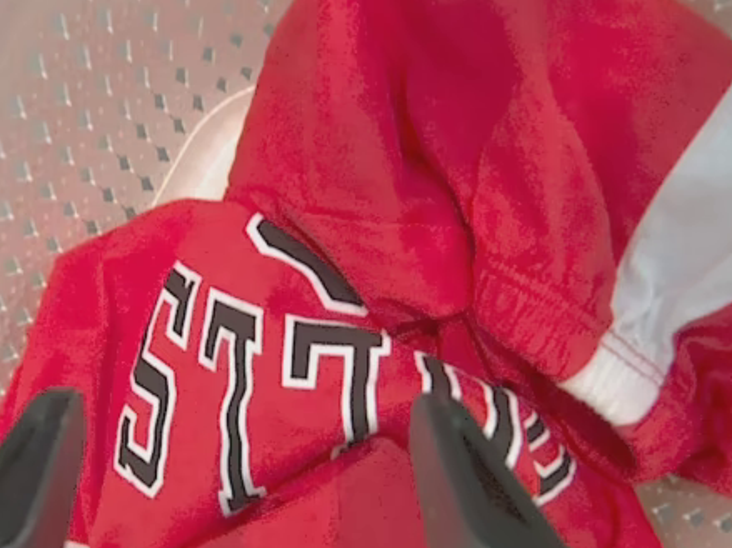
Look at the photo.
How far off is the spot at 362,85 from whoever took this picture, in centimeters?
22.0 cm

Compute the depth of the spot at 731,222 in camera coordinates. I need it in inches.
8.5 in

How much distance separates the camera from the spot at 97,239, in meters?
0.247 m

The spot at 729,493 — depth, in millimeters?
228 mm

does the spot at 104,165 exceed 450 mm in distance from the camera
nope

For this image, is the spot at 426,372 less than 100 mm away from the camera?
nope

